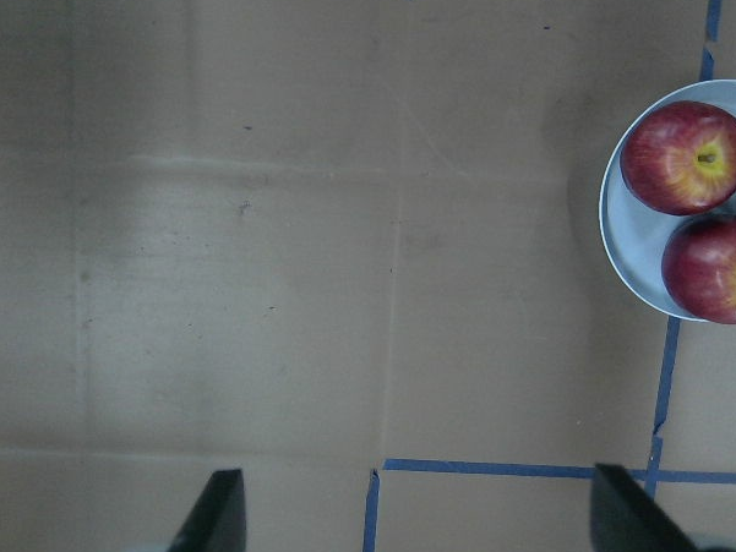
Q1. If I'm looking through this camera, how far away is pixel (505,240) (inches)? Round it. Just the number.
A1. 18

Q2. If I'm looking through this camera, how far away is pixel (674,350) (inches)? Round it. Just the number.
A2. 18

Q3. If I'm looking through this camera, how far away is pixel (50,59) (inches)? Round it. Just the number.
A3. 17

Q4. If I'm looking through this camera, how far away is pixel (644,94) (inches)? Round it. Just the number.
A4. 17

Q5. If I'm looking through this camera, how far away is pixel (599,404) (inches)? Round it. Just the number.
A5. 19

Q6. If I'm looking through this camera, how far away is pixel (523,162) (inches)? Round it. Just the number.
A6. 17

